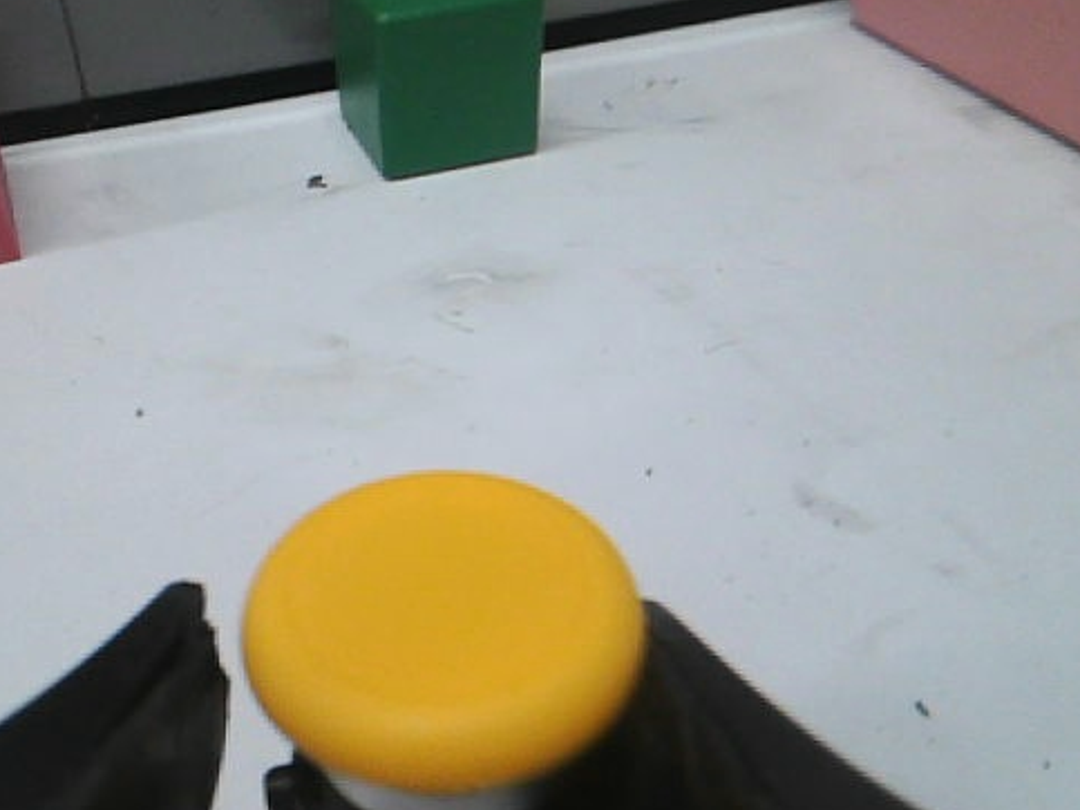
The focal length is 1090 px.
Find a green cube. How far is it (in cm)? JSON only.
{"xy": [437, 23], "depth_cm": 29.1}
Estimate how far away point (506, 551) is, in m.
0.112
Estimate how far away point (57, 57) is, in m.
0.335
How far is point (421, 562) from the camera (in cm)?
11.1
